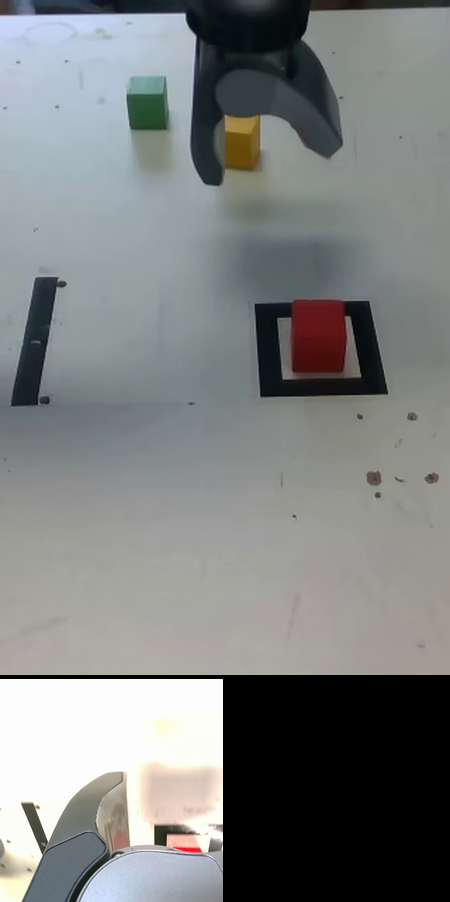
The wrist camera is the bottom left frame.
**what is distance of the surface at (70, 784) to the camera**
24.5 cm.

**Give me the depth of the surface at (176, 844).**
26.1 cm.

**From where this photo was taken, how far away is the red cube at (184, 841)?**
25.7 cm.

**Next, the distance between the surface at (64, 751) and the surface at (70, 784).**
4.4 cm.

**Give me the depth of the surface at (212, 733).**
18.6 cm.

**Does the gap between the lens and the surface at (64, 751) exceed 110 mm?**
Yes.

